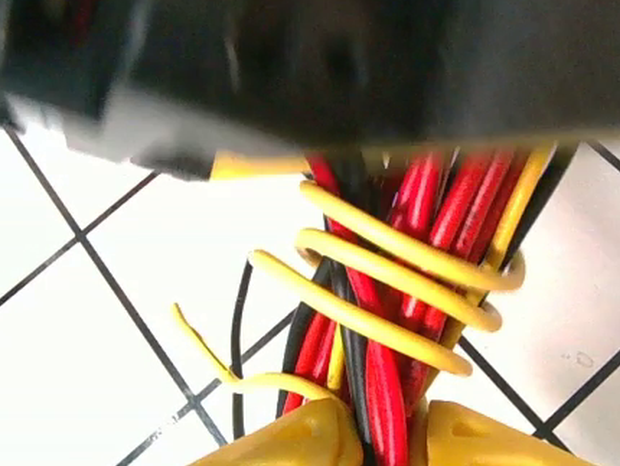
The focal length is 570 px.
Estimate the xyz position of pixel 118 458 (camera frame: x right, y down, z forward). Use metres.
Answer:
(-0.079, 0.093, 0.246)

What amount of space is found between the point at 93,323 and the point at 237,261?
7.1 cm

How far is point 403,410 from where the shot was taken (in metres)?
0.070

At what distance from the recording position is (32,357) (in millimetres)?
269

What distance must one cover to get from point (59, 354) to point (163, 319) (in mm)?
50

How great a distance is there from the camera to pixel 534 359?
8.46 inches

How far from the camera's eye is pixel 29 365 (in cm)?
26.8

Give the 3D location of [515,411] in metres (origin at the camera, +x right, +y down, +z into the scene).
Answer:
(0.079, 0.069, 0.211)

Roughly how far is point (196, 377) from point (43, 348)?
2.98 inches

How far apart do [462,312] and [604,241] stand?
0.596 feet

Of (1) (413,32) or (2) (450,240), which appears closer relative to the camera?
(1) (413,32)

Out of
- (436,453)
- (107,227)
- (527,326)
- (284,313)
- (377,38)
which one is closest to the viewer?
(377,38)

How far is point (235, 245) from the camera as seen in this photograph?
261 mm

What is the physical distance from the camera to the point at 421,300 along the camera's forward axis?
0.072 m

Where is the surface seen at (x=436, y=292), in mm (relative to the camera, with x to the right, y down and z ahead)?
(16, 7, 69)

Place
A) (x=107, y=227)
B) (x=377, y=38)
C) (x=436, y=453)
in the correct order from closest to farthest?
(x=377, y=38)
(x=436, y=453)
(x=107, y=227)

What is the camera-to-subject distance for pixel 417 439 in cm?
7.5

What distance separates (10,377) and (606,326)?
257mm

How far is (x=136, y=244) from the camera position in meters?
0.274

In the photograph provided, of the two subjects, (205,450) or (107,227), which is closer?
(205,450)

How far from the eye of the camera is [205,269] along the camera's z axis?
261 mm

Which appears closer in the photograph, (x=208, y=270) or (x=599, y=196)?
(x=599, y=196)
